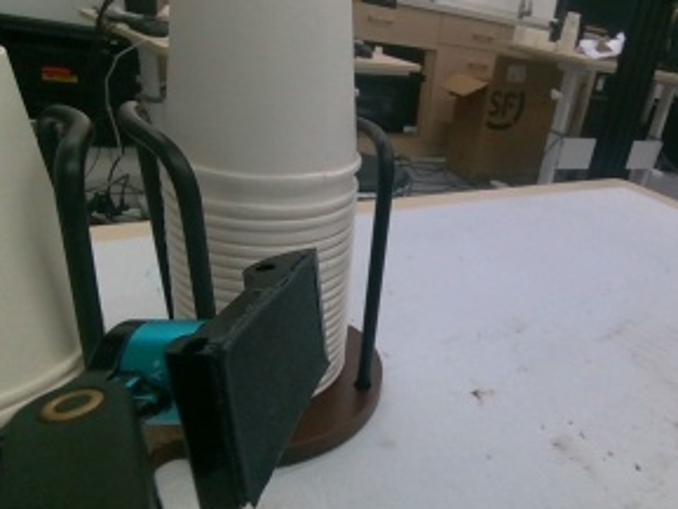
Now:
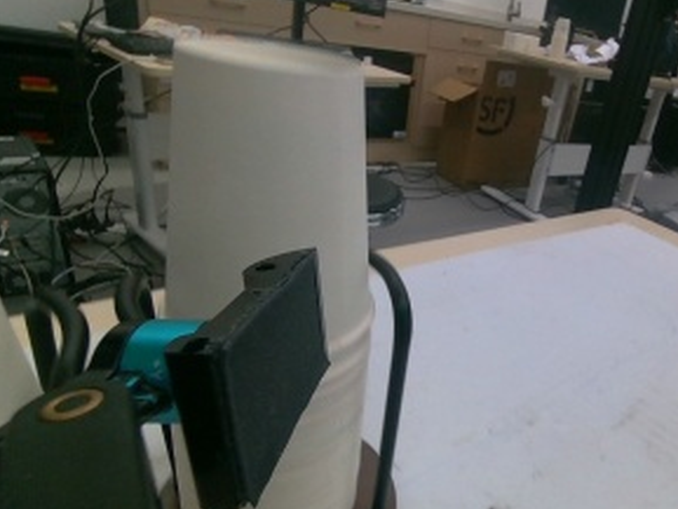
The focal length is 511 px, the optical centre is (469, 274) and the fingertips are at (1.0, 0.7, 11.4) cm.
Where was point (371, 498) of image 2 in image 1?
[357, 369]
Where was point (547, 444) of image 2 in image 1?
[534, 347]
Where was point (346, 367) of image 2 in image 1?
[333, 226]
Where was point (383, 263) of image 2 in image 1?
[372, 126]
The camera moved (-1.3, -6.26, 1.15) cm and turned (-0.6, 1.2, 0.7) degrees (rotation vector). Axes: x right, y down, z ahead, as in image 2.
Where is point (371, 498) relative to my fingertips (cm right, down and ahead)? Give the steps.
In image 1: (357, 369)
Lens distortion: small
Corrected for the turn = (357, 369) rotated by (0.6, -1.2, -0.7) degrees = (347, 365)
Shift in y = 365 − 498 = -133 px
Pixels from centre = 365 − 274 = 91 px
Depth = (focal length × move down − pixels from centre × move ahead) / shift = (511 × (-6.26) − 91 × 1.15) / (-133) = (-3198.86 − 104.65) / (-133) = -3303.51 / (-133) = 24.8 cm
Right of the camera = (x − centre x) × depth / focal length = (371 − 469) × 24.8 / 511 = -4.8 cm
Down from the camera = (y − centre y) × depth / focal length = (498 − 274) × 24.8 / 511 = 10.9 cm
From the fingertips = (right, down, depth) − fingertips = (-4.8, 10.9, 24.8) − (1.0, 0.7, 11.4) = (-5.8, 10.2, 13.4) cm
Between the fingers? no
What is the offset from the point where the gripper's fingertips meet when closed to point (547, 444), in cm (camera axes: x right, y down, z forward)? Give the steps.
In image 1: (534, 347)
Lens distortion: small
Corrected for the turn = (534, 347) rotated by (0.6, -1.2, -0.7) degrees = (524, 341)
Shift in y = 341 − 444 = -103 px
Pixels from centre = 341 − 274 = 67 px
Depth = (focal length × move down − pixels from centre × move ahead) / shift = (511 × (-6.26) − 67 × 1.15) / (-103) = (-3198.86 − 77.05) / (-103) = -3275.91 / (-103) = 31.8 cm
Right of the camera = (x − centre x) × depth / focal length = (547 − 469) × 31.8 / 511 = 4.9 cm
Down from the camera = (y − centre y) × depth / focal length = (444 − 274) × 31.8 / 511 = 10.6 cm
From the fingertips = (right, down, depth) − fingertips = (4.9, 10.6, 31.8) − (1.0, 0.7, 11.4) = (3.9, 9.9, 20.4) cm
Between the fingers? no
